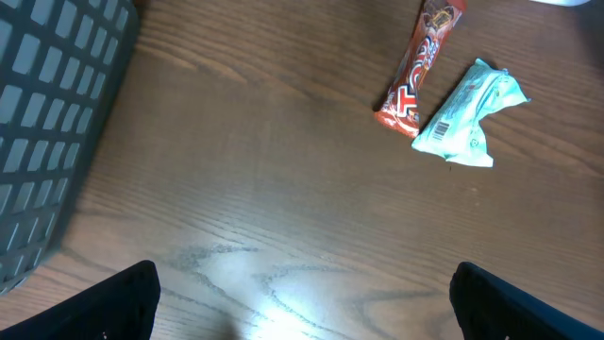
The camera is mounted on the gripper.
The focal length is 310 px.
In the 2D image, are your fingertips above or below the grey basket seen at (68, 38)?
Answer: Below.
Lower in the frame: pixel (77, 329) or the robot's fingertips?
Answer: Pixel (77, 329).
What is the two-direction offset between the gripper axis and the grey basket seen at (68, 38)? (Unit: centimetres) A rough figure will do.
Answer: 19 cm to the left, 6 cm up.
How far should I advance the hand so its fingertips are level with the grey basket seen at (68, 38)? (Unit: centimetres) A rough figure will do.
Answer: Roughly 19 cm.
